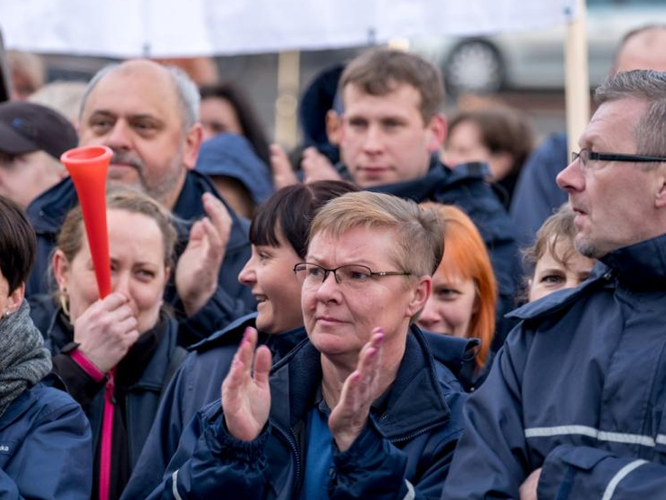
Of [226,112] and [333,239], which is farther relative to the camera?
[226,112]

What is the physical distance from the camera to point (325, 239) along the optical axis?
8.29m

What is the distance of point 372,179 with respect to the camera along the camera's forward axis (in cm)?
1244

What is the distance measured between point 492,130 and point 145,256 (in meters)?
6.68

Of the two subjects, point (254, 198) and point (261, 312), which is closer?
point (261, 312)

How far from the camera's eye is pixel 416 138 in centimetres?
1264

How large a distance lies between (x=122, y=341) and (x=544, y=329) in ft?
7.90

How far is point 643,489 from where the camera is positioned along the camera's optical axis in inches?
269

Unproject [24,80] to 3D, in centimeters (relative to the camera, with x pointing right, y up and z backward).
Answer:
(-179, 99, -1684)

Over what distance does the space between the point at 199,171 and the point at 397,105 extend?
1181mm

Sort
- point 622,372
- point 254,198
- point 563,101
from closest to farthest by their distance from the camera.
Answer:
point 622,372 < point 254,198 < point 563,101

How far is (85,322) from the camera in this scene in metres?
9.89

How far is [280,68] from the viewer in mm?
37654

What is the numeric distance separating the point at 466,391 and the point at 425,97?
350 cm

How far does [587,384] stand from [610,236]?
47 centimetres

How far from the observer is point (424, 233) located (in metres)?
8.54

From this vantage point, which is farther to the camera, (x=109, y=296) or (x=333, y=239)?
(x=109, y=296)

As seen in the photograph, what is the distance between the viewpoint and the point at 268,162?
50.6ft

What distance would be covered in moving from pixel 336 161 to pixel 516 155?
267 cm

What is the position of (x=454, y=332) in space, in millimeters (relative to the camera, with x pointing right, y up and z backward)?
(448, -305, -10677)

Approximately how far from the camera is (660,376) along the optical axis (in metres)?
7.21

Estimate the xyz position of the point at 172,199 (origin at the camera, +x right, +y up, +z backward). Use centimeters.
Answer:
(-70, 22, -1262)

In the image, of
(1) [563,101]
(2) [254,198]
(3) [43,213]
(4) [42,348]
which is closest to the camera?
(4) [42,348]
